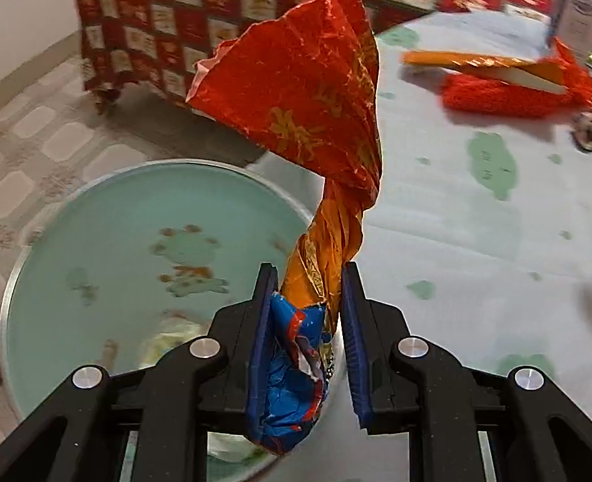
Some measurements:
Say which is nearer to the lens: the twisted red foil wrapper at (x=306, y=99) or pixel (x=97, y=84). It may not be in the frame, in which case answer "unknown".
the twisted red foil wrapper at (x=306, y=99)
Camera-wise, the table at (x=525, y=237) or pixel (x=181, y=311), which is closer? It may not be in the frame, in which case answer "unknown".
the table at (x=525, y=237)
